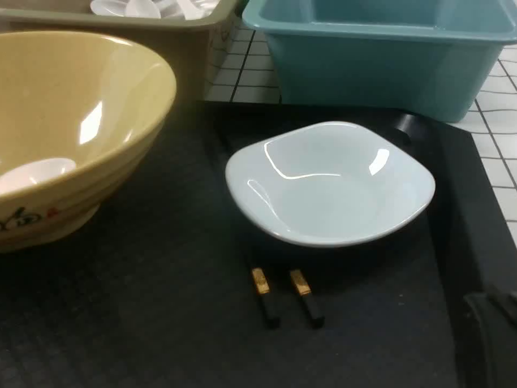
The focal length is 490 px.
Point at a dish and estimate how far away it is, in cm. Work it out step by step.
Location: (329, 183)
Edges: (241, 210), (417, 161)
Size in the image = √((417 - 241)² + (210 - 161)²) = 183 px
True size ≈ 13.1 cm
Depth = focal length × true size / size in the image = 490 × 13.1 / 183 = 35.1 cm
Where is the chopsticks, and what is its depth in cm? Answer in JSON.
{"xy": [266, 305], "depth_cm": 28.4}
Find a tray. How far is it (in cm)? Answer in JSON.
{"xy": [125, 301], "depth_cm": 29.0}
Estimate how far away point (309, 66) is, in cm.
43.1
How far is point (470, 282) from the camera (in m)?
0.279
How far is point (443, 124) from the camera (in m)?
0.409
